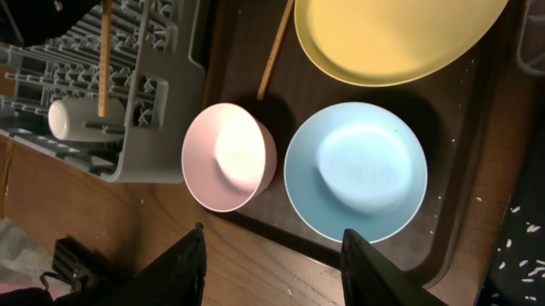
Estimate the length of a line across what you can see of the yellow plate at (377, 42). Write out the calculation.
True size ≈ 15.3 cm
Edges: (301, 43), (475, 43)
Size in pixels = 475 - 301 = 174 px
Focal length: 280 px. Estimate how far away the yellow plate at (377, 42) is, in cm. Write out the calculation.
Distance from the camera = focal length * true size / size in pixels = 280 * 15.3 / 174 = 24.6 cm
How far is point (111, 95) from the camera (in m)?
0.447
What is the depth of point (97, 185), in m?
0.514
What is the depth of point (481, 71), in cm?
22.6
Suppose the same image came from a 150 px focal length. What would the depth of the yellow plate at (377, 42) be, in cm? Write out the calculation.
Distance from the camera = focal length * true size / size in pixels = 150 * 15.3 / 174 = 13.2 cm
